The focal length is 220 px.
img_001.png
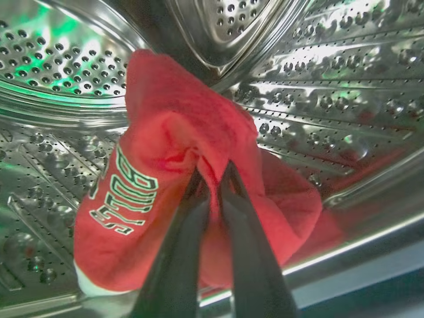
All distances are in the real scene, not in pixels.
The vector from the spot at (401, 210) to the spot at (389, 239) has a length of 1.7 centimetres.
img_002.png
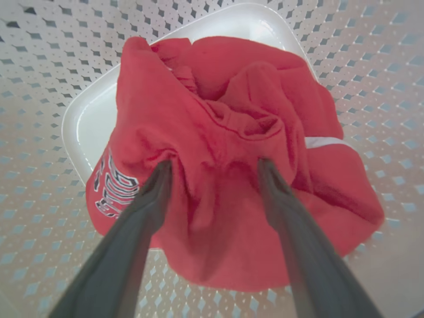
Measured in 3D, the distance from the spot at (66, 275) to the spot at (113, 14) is 19.2 centimetres.
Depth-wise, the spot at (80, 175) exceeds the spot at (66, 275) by 5.1 centimetres.
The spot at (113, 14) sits 15.1 centimetres from the camera.
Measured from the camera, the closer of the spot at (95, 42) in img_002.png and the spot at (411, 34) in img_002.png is the spot at (411, 34) in img_002.png.
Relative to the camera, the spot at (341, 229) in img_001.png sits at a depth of 13.4 centimetres.
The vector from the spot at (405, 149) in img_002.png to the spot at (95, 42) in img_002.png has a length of 25.1 centimetres.
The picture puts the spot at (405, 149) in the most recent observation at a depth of 15.4 centimetres.
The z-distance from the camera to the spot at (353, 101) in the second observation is 18.8 centimetres.
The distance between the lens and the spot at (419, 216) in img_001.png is 10.7 centimetres.
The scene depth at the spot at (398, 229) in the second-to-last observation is 11.2 centimetres.
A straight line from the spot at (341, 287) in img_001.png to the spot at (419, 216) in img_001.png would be 5.8 centimetres long.
